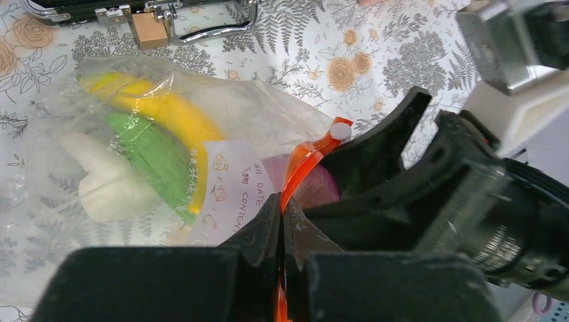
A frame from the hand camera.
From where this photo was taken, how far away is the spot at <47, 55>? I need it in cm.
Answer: roughly 25.7 cm
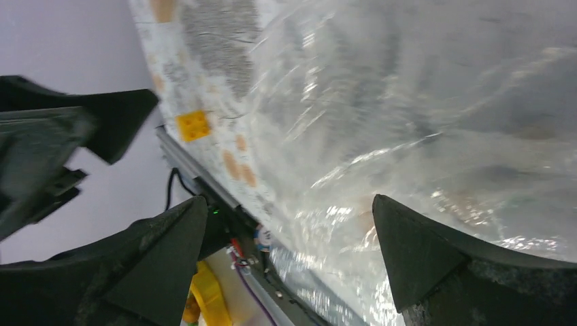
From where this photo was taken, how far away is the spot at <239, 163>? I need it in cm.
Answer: roughly 33.1 cm
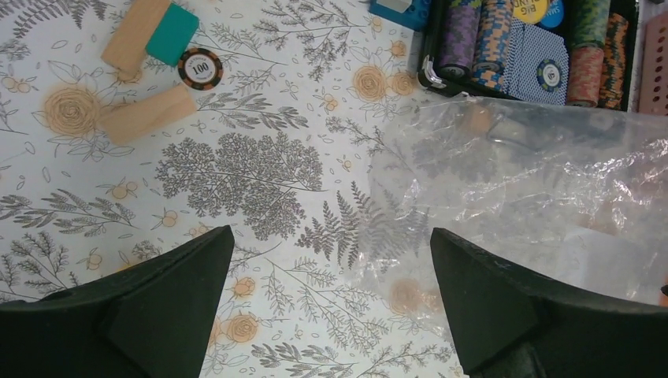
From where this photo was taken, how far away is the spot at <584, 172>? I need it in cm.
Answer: roughly 46.3 cm
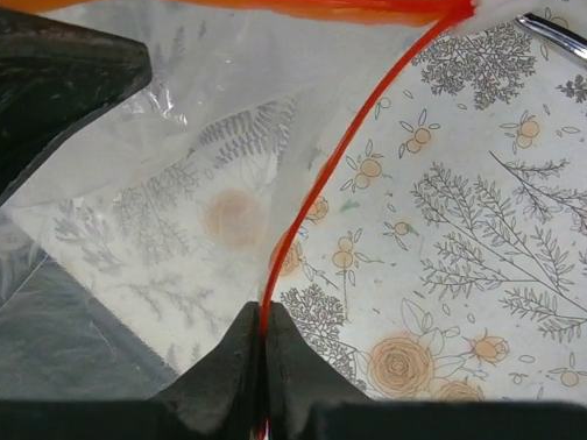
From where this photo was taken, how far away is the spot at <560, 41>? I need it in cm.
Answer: roughly 29.8 cm
